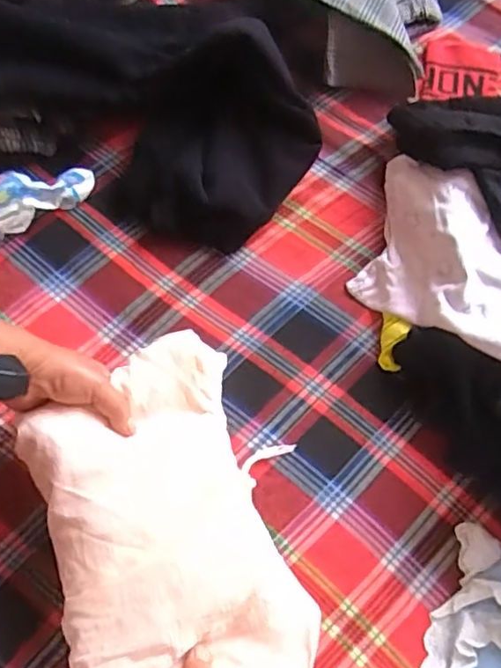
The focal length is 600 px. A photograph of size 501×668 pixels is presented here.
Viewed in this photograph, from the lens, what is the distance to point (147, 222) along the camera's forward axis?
0.616 m

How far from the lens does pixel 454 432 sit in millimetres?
563

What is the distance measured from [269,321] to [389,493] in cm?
19.6

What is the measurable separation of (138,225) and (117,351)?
5.30 inches

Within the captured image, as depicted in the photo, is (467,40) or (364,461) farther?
(467,40)

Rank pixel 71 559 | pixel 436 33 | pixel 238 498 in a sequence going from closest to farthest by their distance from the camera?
pixel 71 559 < pixel 238 498 < pixel 436 33

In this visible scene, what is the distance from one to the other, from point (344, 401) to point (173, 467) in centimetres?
17.8

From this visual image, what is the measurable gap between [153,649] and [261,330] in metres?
0.287

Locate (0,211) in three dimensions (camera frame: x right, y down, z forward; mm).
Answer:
(-247, -122, 580)

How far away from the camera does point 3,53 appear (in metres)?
0.564

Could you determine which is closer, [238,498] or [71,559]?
[71,559]

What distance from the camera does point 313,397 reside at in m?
0.579

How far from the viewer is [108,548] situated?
1.532ft

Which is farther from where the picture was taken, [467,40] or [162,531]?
[467,40]

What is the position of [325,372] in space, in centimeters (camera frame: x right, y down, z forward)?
(7.3, 3.7, 58.7)

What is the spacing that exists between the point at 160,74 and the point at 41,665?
21.93 inches

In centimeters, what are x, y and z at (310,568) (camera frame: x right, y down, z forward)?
(5.2, 20.3, 53.5)

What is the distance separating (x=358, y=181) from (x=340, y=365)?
20.7 cm

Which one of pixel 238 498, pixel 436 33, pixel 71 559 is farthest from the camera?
pixel 436 33

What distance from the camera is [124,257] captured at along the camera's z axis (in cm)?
61.5

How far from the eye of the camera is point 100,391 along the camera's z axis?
0.489m

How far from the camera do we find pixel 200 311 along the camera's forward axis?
23.66 inches

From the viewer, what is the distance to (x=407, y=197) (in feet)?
2.001
